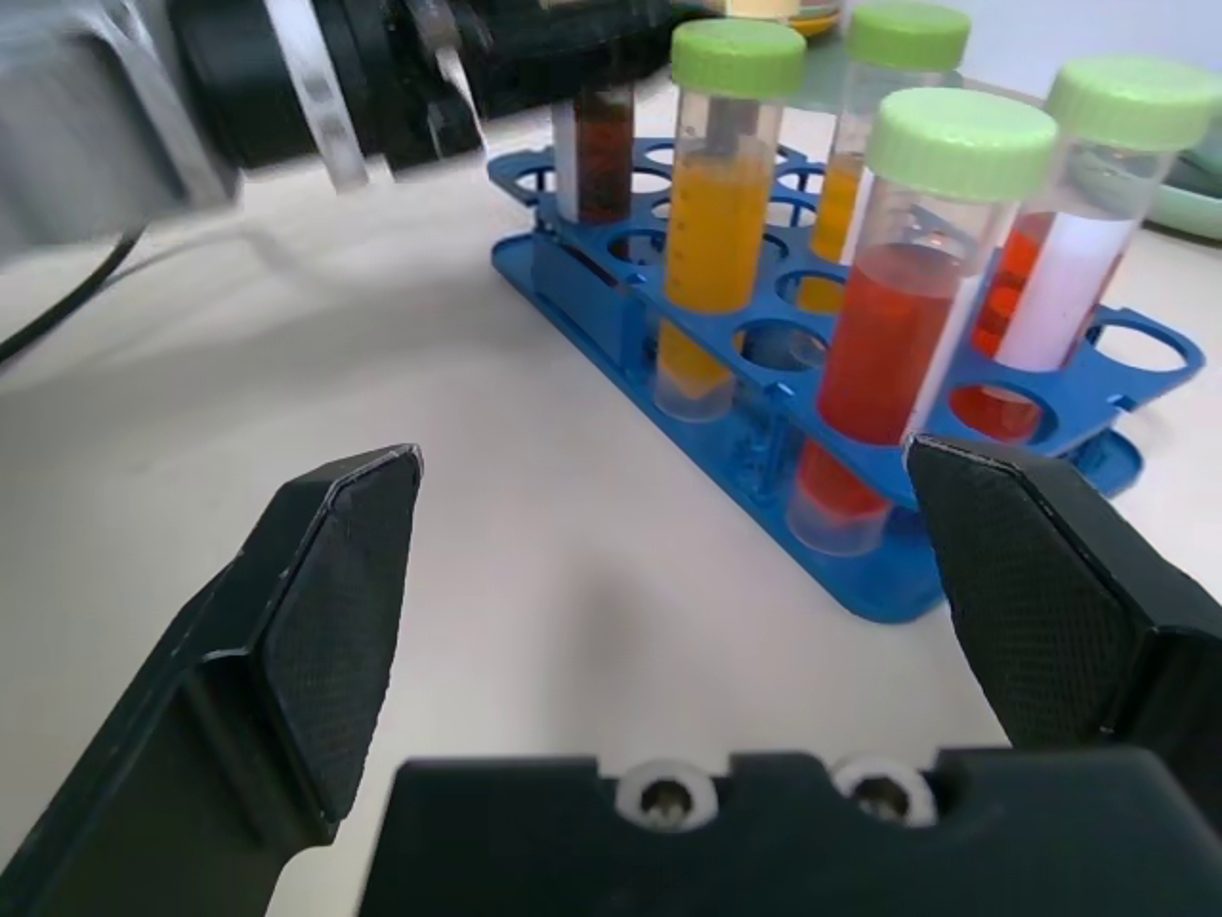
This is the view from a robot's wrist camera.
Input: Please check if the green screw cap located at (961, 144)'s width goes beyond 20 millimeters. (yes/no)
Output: yes
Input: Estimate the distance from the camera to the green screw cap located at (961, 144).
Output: 137 millimeters
